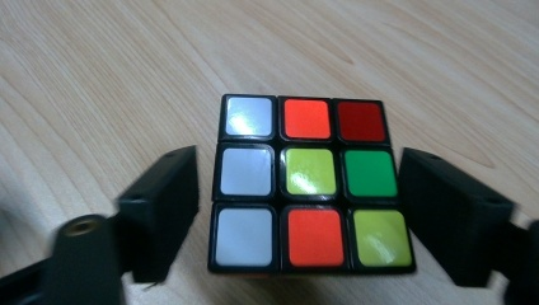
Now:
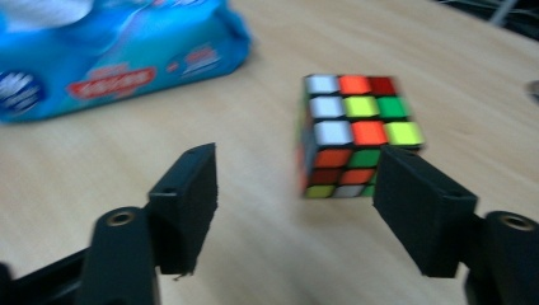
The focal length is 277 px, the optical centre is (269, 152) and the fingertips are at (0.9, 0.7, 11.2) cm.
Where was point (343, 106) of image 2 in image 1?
[276, 167]
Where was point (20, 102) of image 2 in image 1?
out of view
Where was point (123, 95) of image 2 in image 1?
out of view
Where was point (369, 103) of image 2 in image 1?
[321, 167]
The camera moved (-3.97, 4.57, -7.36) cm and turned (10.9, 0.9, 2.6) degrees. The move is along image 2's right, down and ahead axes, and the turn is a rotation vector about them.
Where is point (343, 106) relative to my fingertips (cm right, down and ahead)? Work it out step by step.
In image 1: (276, 167)
Lens distortion: small
Without the rotation = (276, 167) rotated by (-10.9, -0.9, -2.6) degrees = (274, 221)
Parallax in y = 221 - 106 = 115 px
Pixels from centre = 221 - 152 = 69 px
Depth = (focal length * move down - pixels from centre * move ahead) / parallax = (277 * 4.57 - 69 * (-7.36)) / 115 = (1265.89 - (-507.84)) / 115 = 1773.73 / 115 = 15.4 cm
Right of the camera = (x - centre x) * depth / focal length = (343 - 269) * 15.4 / 277 = 4.1 cm
Down from the camera = (y - centre y) * depth / focal length = (106 - 152) * 15.4 / 277 = -2.6 cm
Offset = (right, down, depth) - fingertips = (4.1, -2.6, 15.4) - (0.9, 0.7, 11.2) = (3.2, -3.3, 4.2) cm
Between the fingers? no
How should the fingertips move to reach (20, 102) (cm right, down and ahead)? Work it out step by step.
In image 1: out of view, so can't triangulate
Depth by eye ~ 18.4 cm
Right of the camera = (x - centre x) * depth / focal length = (20 - 269) * 18.4 / 277 = -16.5 cm
Down from the camera = (y - centre y) * depth / focal length = (102 - 152) * 18.4 / 277 = -3.3 cm
Offset = (right, down, depth) - fingertips = (-16.5, -3.3, 18.4) - (0.9, 0.7, 11.2) = (-17.4, -4.0, 7.2) cm
Between the fingers? no
